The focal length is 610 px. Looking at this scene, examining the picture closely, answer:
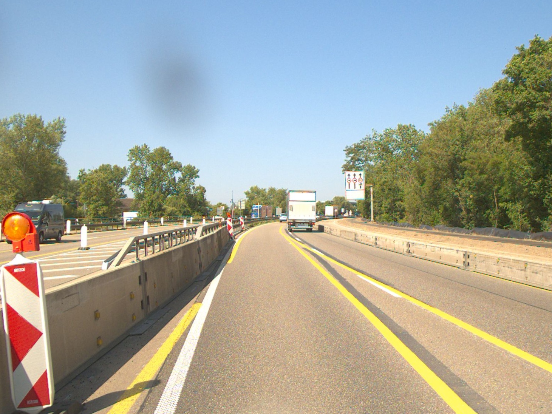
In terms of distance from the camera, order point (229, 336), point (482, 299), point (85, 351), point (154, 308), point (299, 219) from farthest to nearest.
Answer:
point (299, 219), point (482, 299), point (154, 308), point (229, 336), point (85, 351)

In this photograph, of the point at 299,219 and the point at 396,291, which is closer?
the point at 396,291

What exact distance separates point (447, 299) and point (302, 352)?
4.99 metres

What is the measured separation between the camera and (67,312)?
578 centimetres

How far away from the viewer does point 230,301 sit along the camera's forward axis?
35.7 feet

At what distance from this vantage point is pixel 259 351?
690cm

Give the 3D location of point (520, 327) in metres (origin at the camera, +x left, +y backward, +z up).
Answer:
(-3.36, -8.30, -1.58)

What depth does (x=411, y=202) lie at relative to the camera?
69536 millimetres

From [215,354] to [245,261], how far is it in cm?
1337

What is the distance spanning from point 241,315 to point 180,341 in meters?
2.09

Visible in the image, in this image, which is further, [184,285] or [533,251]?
[533,251]

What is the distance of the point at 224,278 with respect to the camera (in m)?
14.9

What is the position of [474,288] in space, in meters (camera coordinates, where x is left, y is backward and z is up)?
(-4.22, -12.89, -1.65)

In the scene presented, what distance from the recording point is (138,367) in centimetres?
626

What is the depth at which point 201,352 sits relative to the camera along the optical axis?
6882 mm

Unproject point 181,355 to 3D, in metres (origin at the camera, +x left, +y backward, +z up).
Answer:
(1.05, -6.80, -1.57)

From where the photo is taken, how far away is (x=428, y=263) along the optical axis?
19.5 meters

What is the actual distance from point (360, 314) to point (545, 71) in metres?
25.7

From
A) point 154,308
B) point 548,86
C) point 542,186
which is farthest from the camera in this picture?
point 542,186

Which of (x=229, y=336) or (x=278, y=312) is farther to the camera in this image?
(x=278, y=312)

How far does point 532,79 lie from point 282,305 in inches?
1010

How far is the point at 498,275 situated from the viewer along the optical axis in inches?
596

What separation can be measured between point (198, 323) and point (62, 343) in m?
3.19
